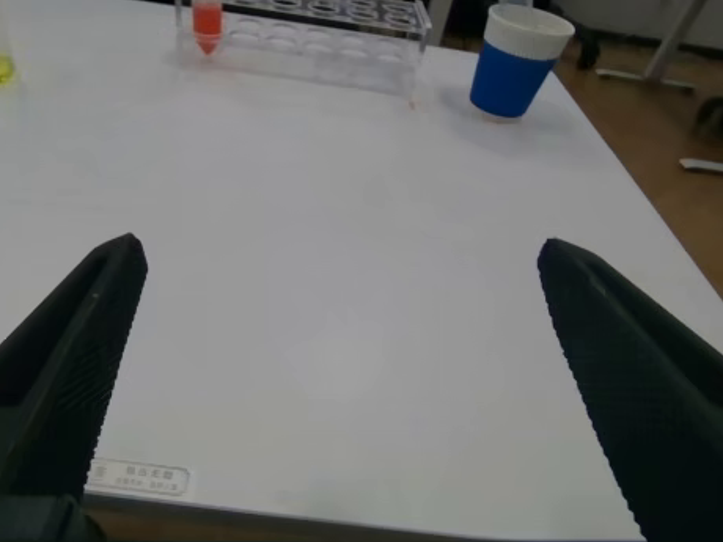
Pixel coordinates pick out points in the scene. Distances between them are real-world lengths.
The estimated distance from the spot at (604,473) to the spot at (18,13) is 26.3 in.
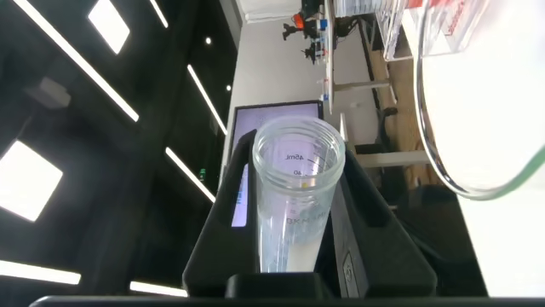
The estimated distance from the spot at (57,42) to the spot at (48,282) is 98.7 in.
